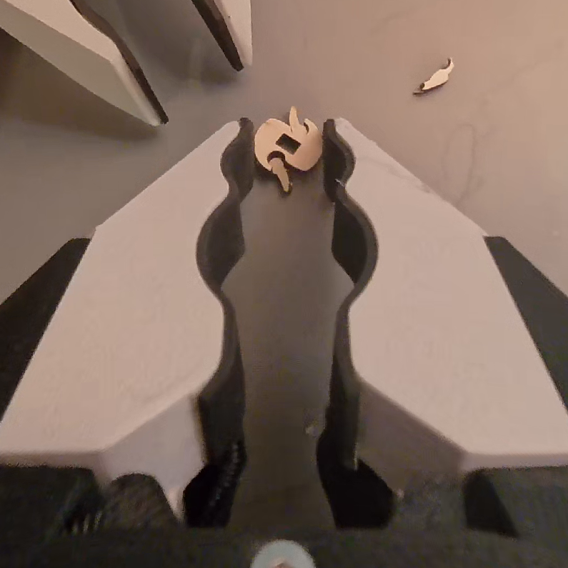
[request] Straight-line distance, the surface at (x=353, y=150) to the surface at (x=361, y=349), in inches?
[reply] Straight-line distance, the surface at (x=353, y=150) to the surface at (x=361, y=349): 2.0 inches.
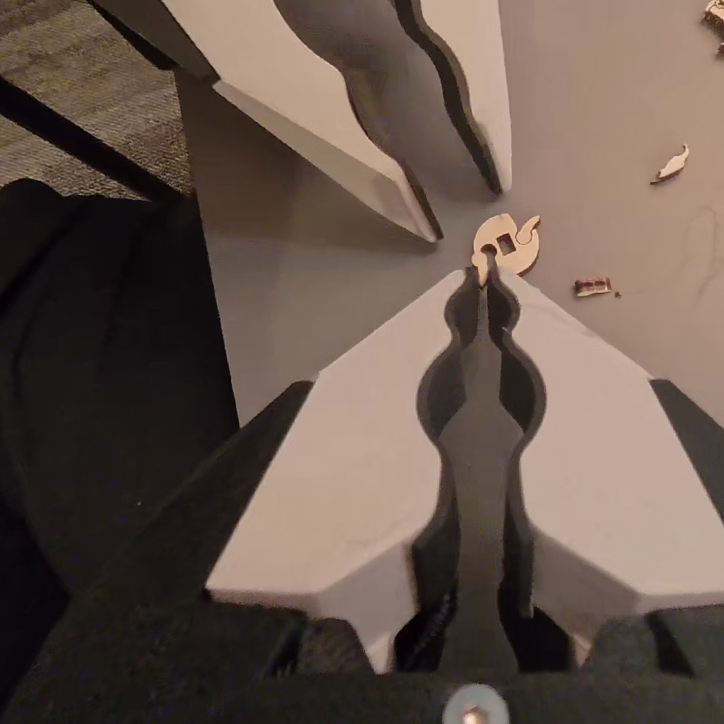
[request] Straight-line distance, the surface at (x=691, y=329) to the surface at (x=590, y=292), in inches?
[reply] Straight-line distance, the surface at (x=691, y=329) to the surface at (x=590, y=292): 1.1 inches.
